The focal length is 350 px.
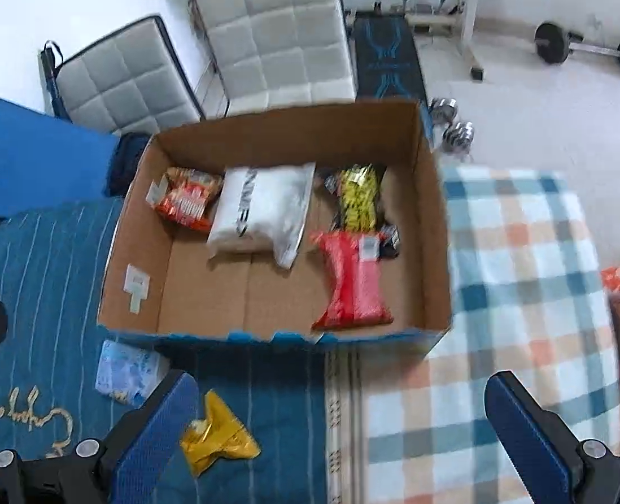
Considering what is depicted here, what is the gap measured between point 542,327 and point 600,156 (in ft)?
5.135

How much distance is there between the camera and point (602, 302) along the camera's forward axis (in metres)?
0.318

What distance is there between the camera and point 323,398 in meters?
0.343

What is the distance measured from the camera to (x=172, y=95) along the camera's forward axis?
862 millimetres

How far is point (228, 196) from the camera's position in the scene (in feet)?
1.299

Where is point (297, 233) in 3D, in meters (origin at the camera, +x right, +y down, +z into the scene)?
(-0.015, -0.021, 0.398)

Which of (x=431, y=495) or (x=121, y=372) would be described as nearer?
(x=431, y=495)

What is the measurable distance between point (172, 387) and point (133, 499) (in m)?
0.038

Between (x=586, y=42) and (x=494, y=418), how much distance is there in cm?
280.0

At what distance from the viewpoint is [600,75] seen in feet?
4.836

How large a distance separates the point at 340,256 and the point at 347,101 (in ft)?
0.559

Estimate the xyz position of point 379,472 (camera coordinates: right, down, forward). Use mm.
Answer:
(68, 224, 299)

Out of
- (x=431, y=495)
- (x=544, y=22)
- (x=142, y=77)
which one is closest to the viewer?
(x=431, y=495)

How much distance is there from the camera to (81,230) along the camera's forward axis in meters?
0.502

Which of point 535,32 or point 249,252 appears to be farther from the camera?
point 535,32

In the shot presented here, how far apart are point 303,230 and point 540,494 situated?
0.363 meters

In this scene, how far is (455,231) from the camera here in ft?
1.287

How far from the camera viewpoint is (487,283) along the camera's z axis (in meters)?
0.355

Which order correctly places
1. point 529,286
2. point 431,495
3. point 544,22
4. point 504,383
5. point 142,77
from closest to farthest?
point 504,383, point 431,495, point 529,286, point 142,77, point 544,22

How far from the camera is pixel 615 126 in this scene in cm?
128.3

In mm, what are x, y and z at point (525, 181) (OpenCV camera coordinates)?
(293, -103, 406)

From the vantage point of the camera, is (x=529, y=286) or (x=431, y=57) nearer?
(x=529, y=286)

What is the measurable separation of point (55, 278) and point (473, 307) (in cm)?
62.2
